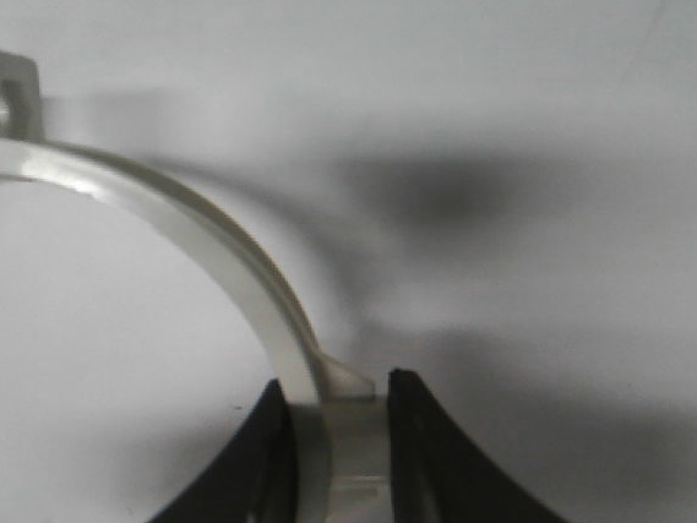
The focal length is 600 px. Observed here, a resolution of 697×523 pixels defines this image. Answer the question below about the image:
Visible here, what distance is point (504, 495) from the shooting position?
0.245 feet

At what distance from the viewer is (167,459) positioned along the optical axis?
0.16 metres

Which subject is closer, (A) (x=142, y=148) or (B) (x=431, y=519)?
(B) (x=431, y=519)

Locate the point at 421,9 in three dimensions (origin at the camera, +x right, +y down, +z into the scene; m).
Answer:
(0.018, -0.063, 0.151)

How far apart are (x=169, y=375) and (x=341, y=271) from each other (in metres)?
0.05

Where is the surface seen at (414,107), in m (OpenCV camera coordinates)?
(0.017, -0.039, 0.153)

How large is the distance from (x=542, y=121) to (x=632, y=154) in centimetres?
2.4

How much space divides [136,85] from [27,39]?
0.093 ft

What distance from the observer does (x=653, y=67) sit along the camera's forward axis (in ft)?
0.50

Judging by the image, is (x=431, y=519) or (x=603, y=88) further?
(x=603, y=88)

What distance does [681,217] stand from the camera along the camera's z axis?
0.16 meters

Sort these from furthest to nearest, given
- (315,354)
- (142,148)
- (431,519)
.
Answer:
(142,148) → (315,354) → (431,519)

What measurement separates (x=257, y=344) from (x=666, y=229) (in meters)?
0.11

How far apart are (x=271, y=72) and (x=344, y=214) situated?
0.131 feet

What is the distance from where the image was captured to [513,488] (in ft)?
0.25

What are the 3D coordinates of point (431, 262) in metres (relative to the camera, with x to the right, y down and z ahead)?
(0.021, 0.000, 0.156)

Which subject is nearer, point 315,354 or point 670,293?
point 315,354

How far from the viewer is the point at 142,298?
0.509ft

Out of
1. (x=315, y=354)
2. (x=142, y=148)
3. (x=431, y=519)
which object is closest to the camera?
(x=431, y=519)

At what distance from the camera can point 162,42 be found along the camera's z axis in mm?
149

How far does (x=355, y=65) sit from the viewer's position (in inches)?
5.97

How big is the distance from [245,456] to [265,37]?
0.11 meters

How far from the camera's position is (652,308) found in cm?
15.8
